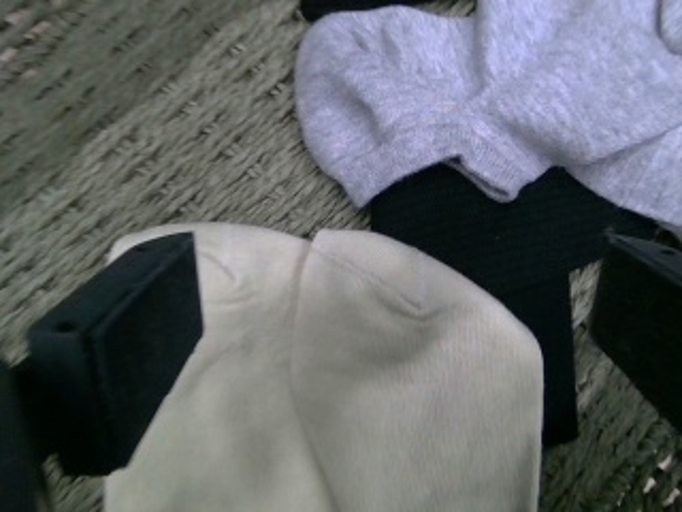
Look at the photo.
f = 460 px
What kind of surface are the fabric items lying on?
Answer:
They are lying on a woven, straw-like surface.
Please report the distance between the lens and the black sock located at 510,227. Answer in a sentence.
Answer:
I'd estimate 150 mm.
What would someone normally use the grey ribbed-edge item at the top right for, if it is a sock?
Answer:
A sock is normally worn on the foot to keep it warm and comfortable.
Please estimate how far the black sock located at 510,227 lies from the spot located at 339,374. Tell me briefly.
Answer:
73 mm or so.
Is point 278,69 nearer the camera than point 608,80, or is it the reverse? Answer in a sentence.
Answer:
It's point 608,80.
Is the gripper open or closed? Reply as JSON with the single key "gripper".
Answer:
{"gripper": "open"}
